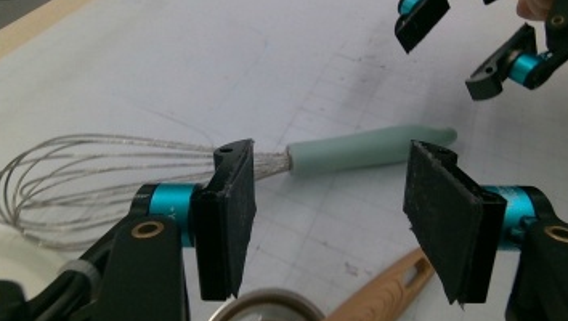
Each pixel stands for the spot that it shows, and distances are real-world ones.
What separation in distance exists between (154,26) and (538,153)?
353 mm

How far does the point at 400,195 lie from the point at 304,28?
19.9 cm

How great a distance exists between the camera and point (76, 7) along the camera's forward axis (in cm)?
36.1

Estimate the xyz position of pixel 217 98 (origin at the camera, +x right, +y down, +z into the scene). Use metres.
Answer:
(-0.053, -0.050, 0.282)

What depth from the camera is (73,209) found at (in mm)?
223

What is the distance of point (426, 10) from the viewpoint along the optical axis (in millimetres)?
210

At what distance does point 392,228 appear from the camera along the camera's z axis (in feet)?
0.709

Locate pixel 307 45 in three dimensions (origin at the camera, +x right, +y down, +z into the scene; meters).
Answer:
(0.022, -0.109, 0.325)

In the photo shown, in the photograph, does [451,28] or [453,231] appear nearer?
[453,231]

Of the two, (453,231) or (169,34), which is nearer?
(453,231)

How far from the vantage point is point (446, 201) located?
0.268 ft

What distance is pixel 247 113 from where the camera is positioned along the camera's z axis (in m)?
0.273

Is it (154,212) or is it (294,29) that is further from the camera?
(294,29)

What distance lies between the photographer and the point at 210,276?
0.257 feet

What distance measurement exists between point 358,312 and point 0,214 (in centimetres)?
22.1

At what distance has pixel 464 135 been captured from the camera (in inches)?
10.33

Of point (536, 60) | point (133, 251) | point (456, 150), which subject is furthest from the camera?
point (456, 150)

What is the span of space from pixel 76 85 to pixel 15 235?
0.138 meters

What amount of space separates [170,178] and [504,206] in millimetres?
206

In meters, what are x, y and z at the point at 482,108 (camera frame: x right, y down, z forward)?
(0.165, -0.043, 0.280)

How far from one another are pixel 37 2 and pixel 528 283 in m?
1.936

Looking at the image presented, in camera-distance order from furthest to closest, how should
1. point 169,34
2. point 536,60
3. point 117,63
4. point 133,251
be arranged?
point 169,34
point 117,63
point 536,60
point 133,251

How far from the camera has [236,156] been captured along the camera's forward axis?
9.8 cm
